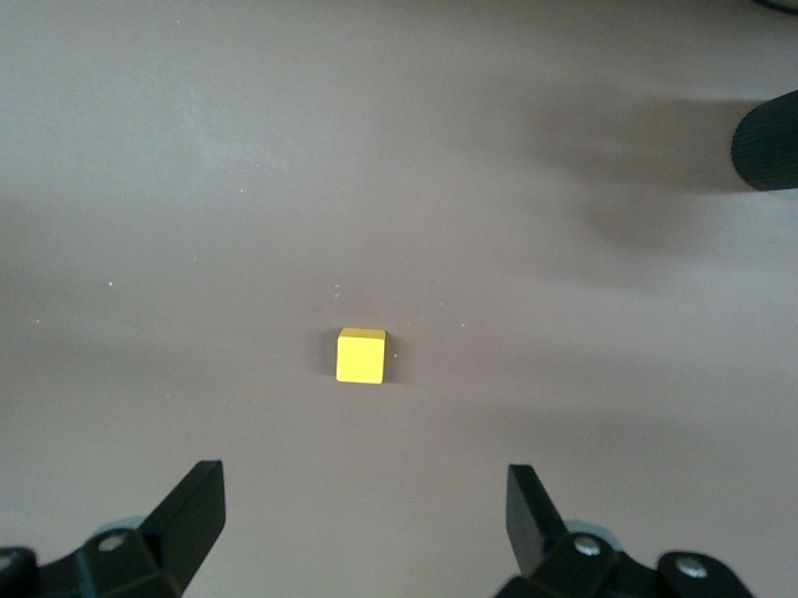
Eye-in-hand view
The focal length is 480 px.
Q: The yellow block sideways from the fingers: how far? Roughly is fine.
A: left: 3 centimeters
